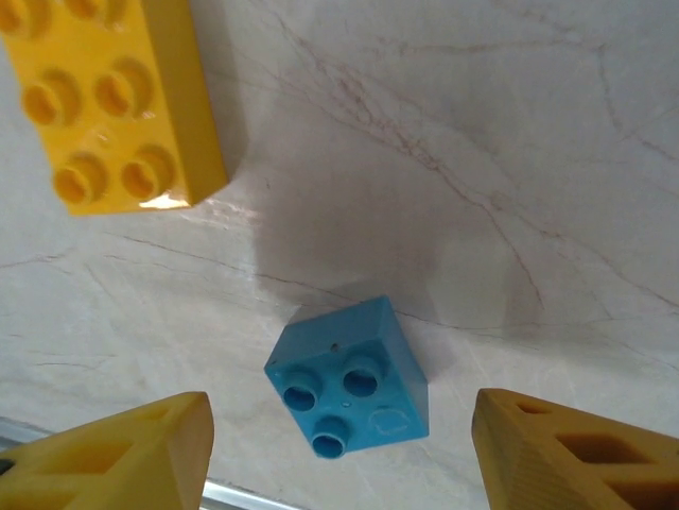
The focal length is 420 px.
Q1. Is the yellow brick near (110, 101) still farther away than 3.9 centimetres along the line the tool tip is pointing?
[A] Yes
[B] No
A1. [B]

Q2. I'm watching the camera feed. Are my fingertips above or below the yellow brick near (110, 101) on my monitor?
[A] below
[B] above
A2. [A]

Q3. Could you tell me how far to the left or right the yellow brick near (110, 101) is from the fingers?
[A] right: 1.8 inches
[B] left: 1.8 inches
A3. [B]

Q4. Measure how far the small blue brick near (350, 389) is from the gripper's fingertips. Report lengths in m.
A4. 0.006 metres

